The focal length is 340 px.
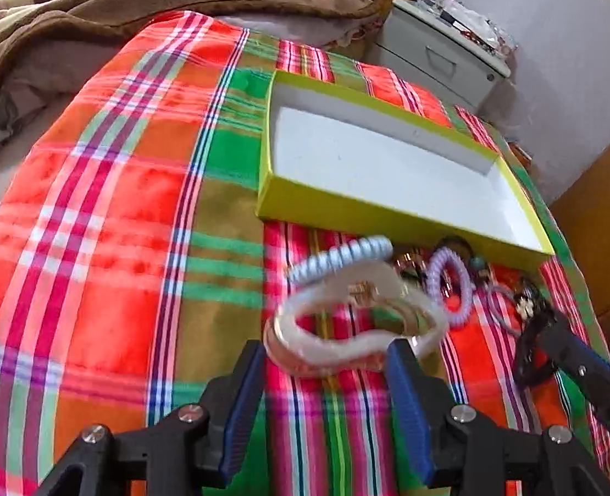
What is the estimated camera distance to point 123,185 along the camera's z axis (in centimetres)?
18.1

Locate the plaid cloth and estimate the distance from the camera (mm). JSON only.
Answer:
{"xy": [110, 268], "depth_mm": 151}

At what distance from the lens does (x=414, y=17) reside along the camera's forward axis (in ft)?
2.559

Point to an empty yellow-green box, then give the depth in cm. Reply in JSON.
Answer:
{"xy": [358, 213], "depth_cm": 20.4}

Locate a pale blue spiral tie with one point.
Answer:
(341, 257)

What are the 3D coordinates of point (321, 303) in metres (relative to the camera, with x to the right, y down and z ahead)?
(0.008, 0.026, 0.154)

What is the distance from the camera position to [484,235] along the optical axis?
231 millimetres

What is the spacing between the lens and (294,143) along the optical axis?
261 millimetres

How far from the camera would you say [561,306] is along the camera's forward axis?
284 mm

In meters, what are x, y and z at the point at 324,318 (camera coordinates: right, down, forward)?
(0.011, 0.039, 0.182)

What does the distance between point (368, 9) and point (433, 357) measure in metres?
0.903

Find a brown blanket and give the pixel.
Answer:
(55, 10)

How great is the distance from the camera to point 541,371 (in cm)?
18.0

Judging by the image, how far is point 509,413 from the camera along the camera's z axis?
0.179m

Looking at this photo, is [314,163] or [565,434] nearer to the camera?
[565,434]

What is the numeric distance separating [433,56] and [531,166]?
0.711 m

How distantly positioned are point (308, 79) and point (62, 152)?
8.35 inches

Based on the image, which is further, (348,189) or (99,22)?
(99,22)

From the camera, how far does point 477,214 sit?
30.3 cm

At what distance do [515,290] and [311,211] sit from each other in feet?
0.675

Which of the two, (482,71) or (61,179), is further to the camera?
(482,71)
